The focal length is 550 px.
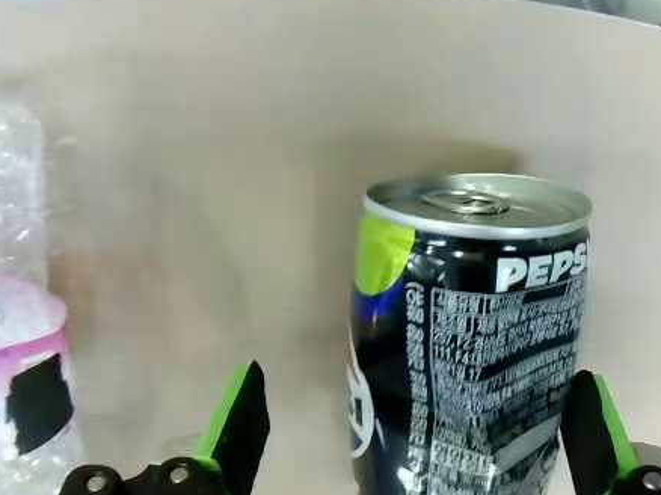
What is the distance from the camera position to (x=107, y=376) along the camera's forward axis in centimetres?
16.9

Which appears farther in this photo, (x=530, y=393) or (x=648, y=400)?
(x=648, y=400)

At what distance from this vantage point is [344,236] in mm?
148

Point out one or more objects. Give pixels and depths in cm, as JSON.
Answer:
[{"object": "dark grey-black can", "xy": [473, 364], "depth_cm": 10.7}]

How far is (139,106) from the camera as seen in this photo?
140 millimetres

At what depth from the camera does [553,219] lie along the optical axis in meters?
0.105

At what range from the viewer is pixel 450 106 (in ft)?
0.441

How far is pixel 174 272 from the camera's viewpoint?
15.5 cm

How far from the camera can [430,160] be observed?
140mm

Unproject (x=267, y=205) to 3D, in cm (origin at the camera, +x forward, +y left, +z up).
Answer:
(14.6, 1.7, 1.1)

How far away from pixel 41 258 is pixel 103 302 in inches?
1.13

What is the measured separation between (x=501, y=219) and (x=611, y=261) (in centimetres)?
6.3

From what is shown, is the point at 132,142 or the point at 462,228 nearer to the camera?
the point at 462,228

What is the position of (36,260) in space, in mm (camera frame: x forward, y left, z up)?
(135, 80, -3)

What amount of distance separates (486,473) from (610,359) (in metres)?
0.069

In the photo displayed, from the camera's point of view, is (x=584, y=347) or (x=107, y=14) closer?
(x=107, y=14)

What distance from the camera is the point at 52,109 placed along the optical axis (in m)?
0.141

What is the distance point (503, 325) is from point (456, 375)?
14mm
